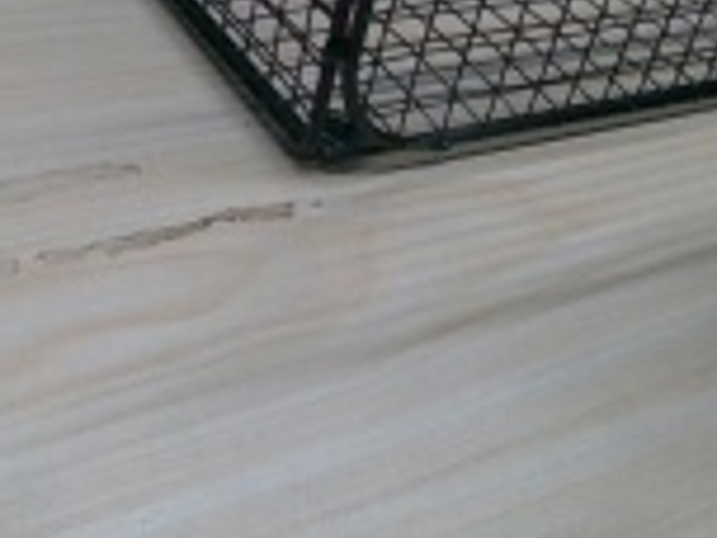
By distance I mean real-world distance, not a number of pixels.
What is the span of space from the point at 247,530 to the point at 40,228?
0.281 feet

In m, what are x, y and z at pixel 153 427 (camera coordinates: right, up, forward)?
(-0.038, -0.029, 0.189)

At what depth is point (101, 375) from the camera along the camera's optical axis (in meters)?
0.196

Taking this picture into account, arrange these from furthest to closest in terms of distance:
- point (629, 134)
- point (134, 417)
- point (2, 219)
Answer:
point (629, 134) > point (2, 219) > point (134, 417)

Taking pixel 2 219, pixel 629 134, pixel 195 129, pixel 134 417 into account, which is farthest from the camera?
pixel 629 134

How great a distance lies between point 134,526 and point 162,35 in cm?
16.4

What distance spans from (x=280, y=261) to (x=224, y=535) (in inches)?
2.81

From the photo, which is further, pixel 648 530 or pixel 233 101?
pixel 233 101

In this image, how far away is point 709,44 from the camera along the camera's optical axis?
1.147ft

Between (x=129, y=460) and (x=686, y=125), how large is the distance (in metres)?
0.201

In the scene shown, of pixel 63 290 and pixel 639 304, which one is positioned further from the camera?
pixel 639 304

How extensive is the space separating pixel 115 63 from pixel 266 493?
5.56 inches

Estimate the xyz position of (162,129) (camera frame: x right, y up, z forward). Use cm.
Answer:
(-5.0, 3.6, 25.7)

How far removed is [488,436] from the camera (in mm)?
206

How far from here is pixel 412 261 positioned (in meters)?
0.240

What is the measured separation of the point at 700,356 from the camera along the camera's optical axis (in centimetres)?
23.8

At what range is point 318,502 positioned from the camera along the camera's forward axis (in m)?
0.186

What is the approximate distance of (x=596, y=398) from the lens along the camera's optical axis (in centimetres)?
22.1

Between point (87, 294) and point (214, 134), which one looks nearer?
point (87, 294)

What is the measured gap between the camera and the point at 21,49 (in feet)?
0.893

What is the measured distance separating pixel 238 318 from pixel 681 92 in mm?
165

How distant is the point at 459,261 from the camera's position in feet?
0.800

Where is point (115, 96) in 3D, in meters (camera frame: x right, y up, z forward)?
(-0.065, 0.046, 0.264)
